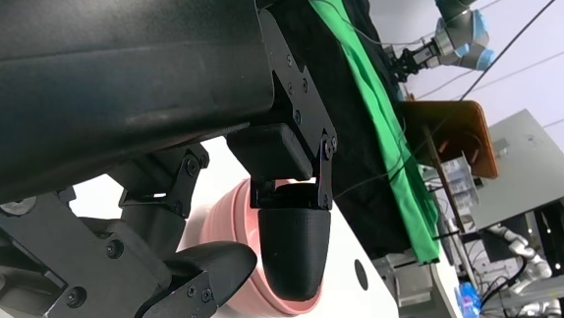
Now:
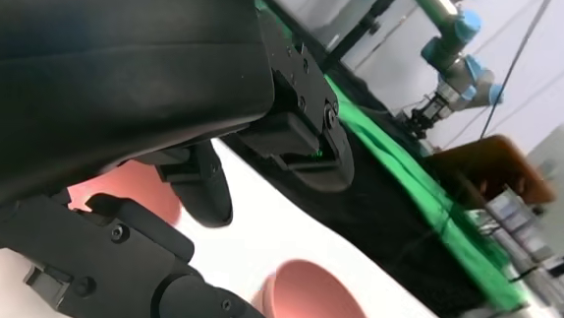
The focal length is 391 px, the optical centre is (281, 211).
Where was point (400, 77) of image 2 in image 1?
[403, 9]
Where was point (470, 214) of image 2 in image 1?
[419, 168]
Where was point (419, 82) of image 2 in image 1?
[418, 21]
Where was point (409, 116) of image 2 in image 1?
[397, 55]
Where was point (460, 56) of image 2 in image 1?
[469, 8]
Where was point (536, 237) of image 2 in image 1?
[468, 206]
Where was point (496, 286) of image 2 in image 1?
[420, 239]
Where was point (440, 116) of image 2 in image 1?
[427, 65]
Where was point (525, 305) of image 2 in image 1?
[435, 261]
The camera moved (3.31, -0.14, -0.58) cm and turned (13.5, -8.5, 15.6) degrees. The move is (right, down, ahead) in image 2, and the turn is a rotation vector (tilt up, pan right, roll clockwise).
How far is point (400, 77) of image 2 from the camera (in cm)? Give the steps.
In image 1: (403, 9)
Lens distortion: small
Corrected for the turn = (403, 9) rotated by (-13.5, 8.5, -15.6) degrees = (409, 77)
Disparity in x = 409 - 400 = 9 px, too small to triangulate
Depth ~ 160.7 cm
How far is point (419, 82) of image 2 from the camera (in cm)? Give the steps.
In image 1: (418, 21)
Lens distortion: small
Corrected for the turn = (418, 21) rotated by (-13.5, 8.5, -15.6) degrees = (427, 82)
Disparity in x = 427 - 419 = 8 px, too small to triangulate
Depth ~ 161.3 cm
